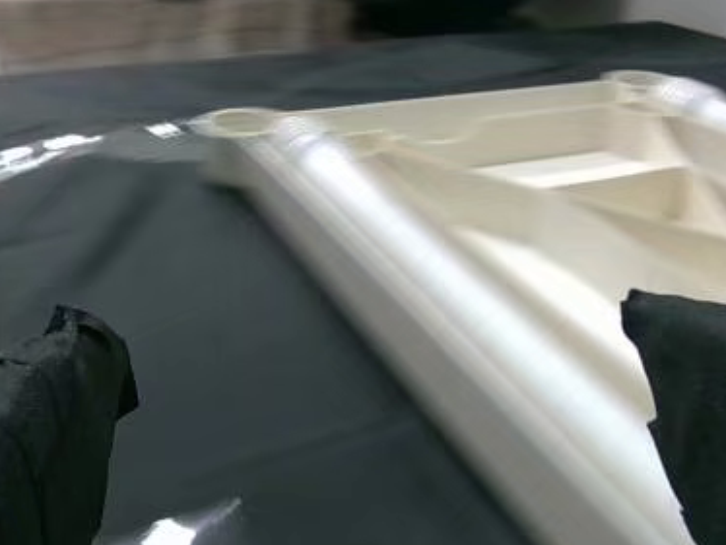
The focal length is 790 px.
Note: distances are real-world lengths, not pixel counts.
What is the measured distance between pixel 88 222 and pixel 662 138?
37.9 cm

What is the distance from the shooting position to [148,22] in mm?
1187

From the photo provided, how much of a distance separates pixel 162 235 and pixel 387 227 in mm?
147

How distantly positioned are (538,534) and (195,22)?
1.106m

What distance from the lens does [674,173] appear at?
0.469 metres

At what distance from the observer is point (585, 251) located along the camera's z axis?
15.87 inches

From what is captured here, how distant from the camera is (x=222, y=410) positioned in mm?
322

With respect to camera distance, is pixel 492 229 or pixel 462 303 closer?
pixel 462 303

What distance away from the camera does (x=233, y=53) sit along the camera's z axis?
4.141 feet

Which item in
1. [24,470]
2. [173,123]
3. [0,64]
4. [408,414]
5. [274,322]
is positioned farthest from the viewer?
[0,64]

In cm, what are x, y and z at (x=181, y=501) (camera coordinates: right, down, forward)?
(-6.3, 8.0, 27.7)

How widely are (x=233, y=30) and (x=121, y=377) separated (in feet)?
4.011

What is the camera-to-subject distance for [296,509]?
0.909 ft

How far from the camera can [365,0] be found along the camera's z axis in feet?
3.418

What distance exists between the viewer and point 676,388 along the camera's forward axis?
0.311ft

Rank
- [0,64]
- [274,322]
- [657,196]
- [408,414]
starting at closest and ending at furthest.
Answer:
[408,414]
[274,322]
[657,196]
[0,64]

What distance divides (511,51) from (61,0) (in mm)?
685

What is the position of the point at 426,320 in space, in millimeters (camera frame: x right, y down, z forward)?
(26, 20, 325)

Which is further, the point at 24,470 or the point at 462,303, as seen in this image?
the point at 462,303

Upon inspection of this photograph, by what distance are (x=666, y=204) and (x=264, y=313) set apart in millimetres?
238

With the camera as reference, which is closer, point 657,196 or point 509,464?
point 509,464

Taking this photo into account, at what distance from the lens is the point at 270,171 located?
468 millimetres

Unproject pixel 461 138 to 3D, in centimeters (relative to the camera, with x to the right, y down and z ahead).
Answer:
(6.7, -9.1, 53.6)
